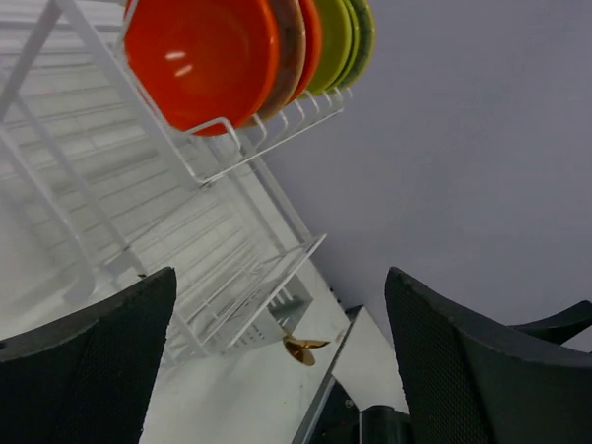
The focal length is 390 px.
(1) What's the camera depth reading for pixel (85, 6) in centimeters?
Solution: 55.8 centimeters from the camera.
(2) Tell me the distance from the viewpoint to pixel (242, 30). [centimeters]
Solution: Approximately 25.7 centimeters.
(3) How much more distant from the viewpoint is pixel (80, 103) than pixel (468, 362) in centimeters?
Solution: 41.3 centimeters behind.
